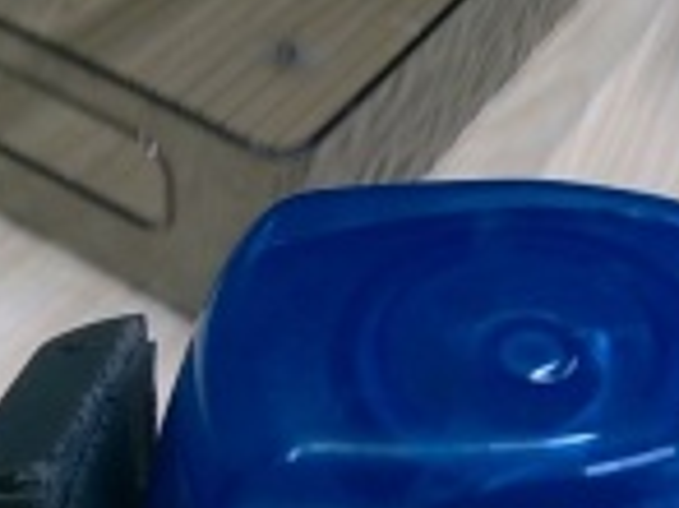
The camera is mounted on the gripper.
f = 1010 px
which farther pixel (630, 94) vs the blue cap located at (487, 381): pixel (630, 94)
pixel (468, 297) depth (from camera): 3.2 in
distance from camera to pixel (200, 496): 2.8 in
